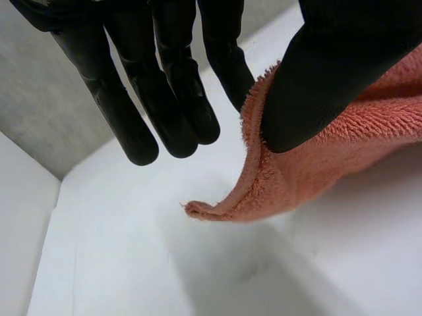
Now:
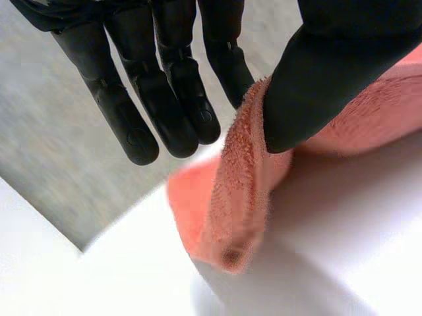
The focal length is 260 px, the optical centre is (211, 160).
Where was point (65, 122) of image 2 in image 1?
[36, 62]
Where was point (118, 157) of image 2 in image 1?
[89, 99]
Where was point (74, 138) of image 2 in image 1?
[46, 79]
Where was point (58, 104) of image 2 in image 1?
[27, 44]
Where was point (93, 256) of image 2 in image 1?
[72, 183]
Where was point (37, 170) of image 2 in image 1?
[11, 107]
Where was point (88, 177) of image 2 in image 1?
[61, 116]
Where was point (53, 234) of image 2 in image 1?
[34, 164]
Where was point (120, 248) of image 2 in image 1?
[95, 177]
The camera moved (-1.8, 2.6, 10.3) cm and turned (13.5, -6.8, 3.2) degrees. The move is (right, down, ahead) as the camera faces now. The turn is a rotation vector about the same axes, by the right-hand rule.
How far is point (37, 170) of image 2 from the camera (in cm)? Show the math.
In image 1: (11, 107)
Lens distortion: small
With the camera's turn undone = (11, 107) rotated by (-13.5, 6.8, -3.2) degrees = (58, 180)
Shift in x = 58 - 37 = 21 px
Pixels from centre = 58 - 211 = -153 px
Depth = (focal length · move right - pixels from centre · move ahead) / shift = (260 · (-1.8) - (-153) · 10.3) / 21 = (-468 - (-1575.9)) / 21 = 1107.9 / 21 = 52.8 cm
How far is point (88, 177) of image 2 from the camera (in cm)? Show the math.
In image 1: (61, 116)
Lens distortion: small
With the camera's turn undone = (61, 116) rotated by (-13.5, 6.8, -3.2) degrees = (100, 186)
Shift in x = 100 - 88 = 12 px
Pixels from centre = 100 - 211 = -111 px
Depth = (focal length · move right - pixels from centre · move ahead) / shift = (260 · (-1.8) - (-111) · 10.3) / 12 = (-468 - (-1143.3)) / 12 = 675.3 / 12 = 56.3 cm
